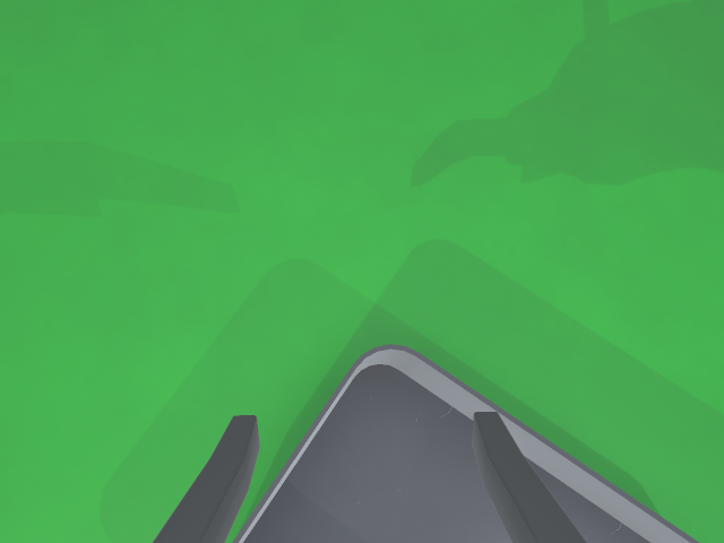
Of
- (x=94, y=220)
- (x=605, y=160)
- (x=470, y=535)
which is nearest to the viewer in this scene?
(x=470, y=535)

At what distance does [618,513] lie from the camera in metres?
0.268

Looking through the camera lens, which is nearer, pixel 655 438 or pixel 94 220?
pixel 655 438

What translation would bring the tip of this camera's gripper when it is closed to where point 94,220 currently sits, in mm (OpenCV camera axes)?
(-171, -77, 186)

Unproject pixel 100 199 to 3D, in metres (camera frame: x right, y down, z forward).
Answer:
(-0.168, -0.046, 0.334)

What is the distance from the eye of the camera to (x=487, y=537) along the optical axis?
28.8 centimetres

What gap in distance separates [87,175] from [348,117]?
0.577ft

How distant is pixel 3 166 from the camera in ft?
1.109

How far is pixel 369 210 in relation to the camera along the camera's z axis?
338 millimetres

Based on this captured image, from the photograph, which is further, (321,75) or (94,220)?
(321,75)

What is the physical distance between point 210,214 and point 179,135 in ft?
0.202

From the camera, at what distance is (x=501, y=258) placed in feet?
1.091

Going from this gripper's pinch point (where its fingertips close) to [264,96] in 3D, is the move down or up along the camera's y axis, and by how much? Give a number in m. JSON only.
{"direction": "up", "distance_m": 0.164}

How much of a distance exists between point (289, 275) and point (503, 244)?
0.456ft

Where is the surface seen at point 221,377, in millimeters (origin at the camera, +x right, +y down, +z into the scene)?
(-84, 63, 308)

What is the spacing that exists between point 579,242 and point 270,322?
204 millimetres

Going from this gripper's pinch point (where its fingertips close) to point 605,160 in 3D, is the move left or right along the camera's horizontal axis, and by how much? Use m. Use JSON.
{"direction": "right", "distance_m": 0.164}

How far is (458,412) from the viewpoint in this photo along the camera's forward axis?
304 millimetres

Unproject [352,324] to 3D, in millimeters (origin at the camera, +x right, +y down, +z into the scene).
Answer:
(-6, 32, 319)

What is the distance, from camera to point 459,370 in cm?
31.3

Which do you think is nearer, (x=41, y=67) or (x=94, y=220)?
(x=94, y=220)

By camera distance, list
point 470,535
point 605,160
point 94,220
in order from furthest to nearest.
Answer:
point 605,160, point 94,220, point 470,535

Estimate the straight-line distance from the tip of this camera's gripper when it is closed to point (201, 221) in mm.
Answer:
228

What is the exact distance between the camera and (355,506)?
29.0cm

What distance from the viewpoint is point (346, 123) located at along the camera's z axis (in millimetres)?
354

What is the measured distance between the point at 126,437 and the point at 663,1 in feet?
1.558

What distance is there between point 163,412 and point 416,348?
153 mm
